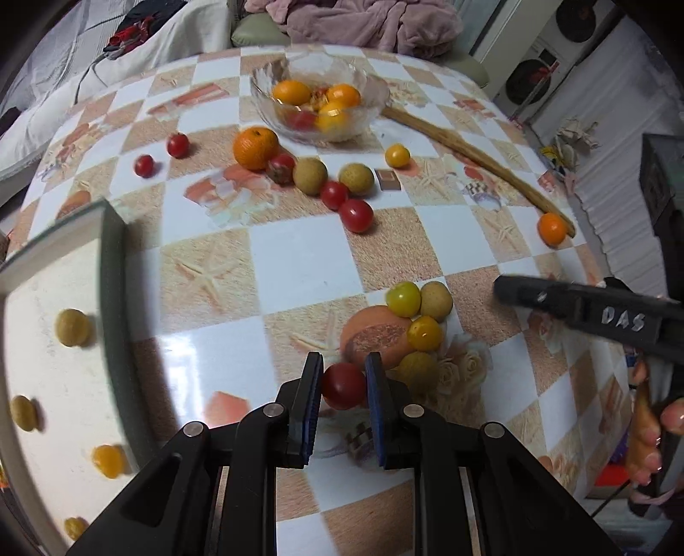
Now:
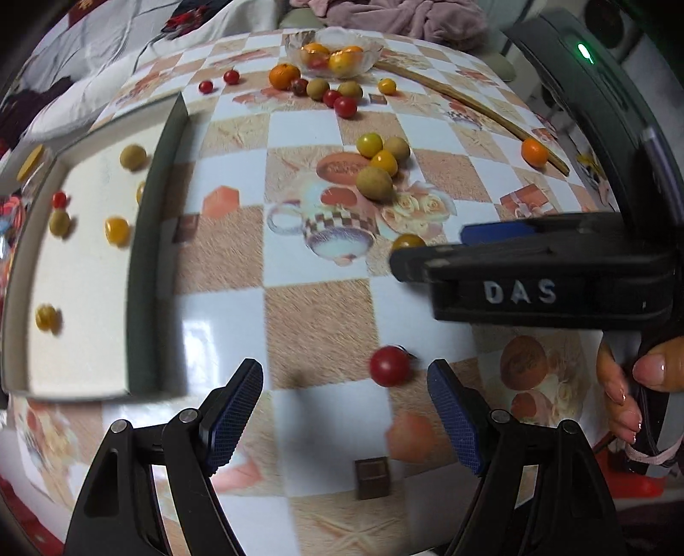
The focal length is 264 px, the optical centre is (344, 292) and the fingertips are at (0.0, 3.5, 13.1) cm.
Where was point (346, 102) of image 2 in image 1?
[359, 210]
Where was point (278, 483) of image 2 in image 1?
out of view
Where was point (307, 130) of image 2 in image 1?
[309, 267]
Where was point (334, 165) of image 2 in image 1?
[360, 338]
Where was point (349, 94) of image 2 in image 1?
[358, 188]
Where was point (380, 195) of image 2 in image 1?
[425, 380]
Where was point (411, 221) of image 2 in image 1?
[453, 399]
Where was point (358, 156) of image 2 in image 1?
[389, 314]
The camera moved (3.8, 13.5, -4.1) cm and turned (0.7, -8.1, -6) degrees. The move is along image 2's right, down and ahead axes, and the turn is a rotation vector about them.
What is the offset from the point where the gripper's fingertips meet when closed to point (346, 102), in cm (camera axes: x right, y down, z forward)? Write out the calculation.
Match in image 1: (359, 210)
Lens distortion: too large to triangulate
Estimated depth ~ 20.7 cm
Right of the camera ~ 0.2 cm
Down from the camera ~ -18.4 cm
Offset = (right, down, depth) - fingertips = (0.2, -18.4, 20.7) - (0.0, 3.5, 13.1) = (0.2, -21.9, 7.6) cm
Is that point where the fingertips would close? no
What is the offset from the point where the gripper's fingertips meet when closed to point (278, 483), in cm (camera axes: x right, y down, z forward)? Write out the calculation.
Match in image 1: out of view, so can't triangulate
Estimated depth ~ 11.6 cm
Right of the camera ~ -3.7 cm
Down from the camera ~ 10.7 cm
Offset = (right, down, depth) - fingertips = (-3.7, 10.7, 11.6) - (0.0, 3.5, 13.1) = (-3.7, 7.2, -1.5) cm
Is that point where the fingertips would close? no
